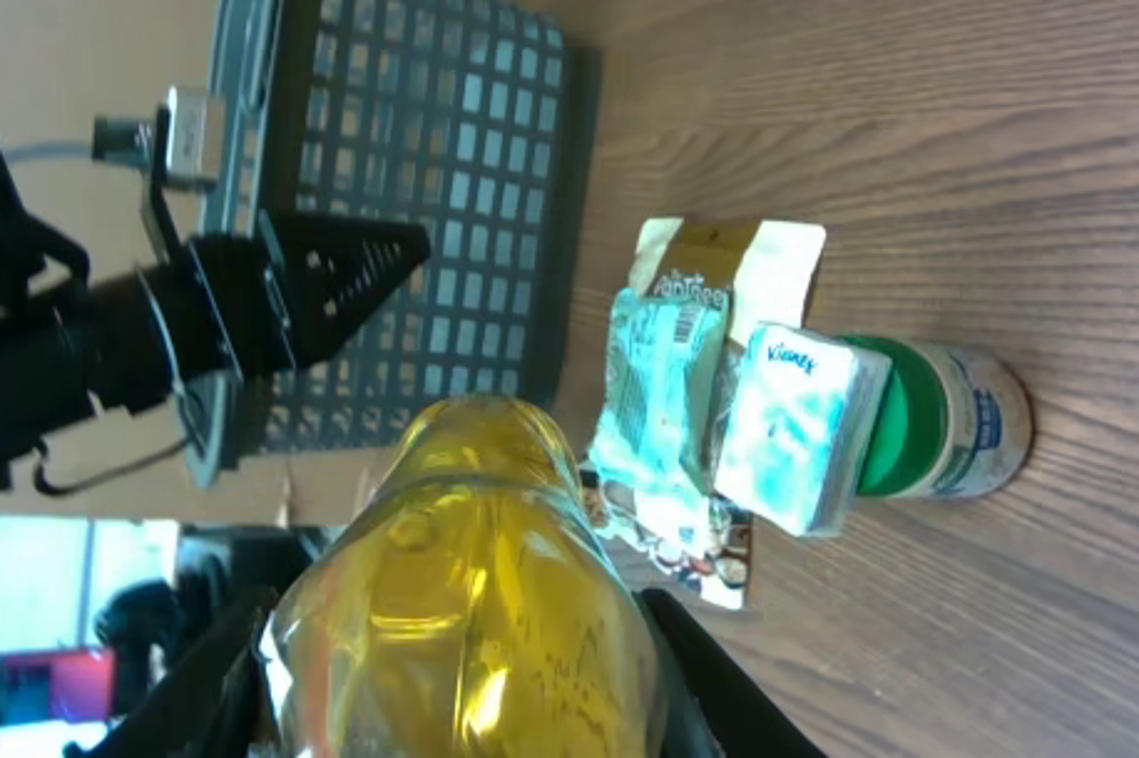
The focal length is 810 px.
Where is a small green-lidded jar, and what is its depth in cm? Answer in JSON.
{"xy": [951, 433], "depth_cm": 31.0}
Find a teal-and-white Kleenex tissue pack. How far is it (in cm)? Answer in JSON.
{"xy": [814, 379], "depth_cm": 30.7}
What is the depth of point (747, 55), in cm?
51.3
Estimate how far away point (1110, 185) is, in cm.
32.0
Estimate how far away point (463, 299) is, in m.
0.61
